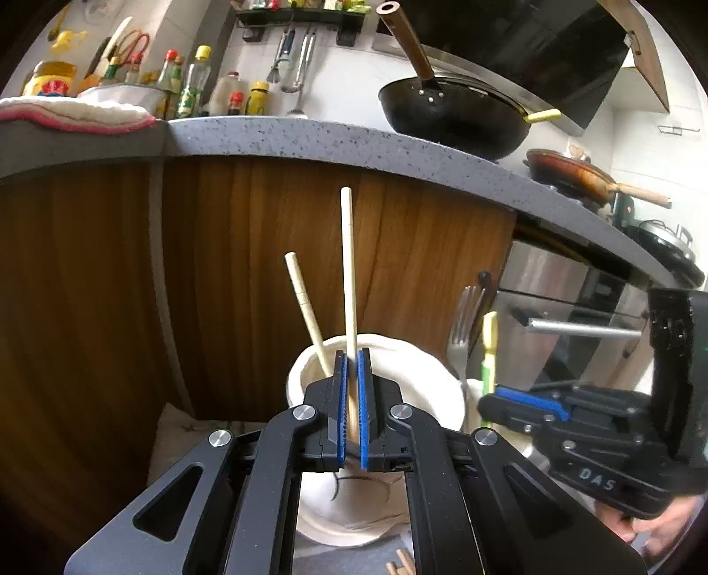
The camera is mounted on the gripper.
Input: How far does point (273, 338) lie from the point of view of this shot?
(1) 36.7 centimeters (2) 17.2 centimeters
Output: (1) 36.7 centimeters
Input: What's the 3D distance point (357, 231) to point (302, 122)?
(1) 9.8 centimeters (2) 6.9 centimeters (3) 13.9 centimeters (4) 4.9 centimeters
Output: (3) 13.9 centimeters
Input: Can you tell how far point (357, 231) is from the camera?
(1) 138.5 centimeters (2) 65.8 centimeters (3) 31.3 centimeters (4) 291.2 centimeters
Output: (3) 31.3 centimeters
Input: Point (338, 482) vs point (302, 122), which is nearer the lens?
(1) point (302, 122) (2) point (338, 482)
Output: (2) point (338, 482)
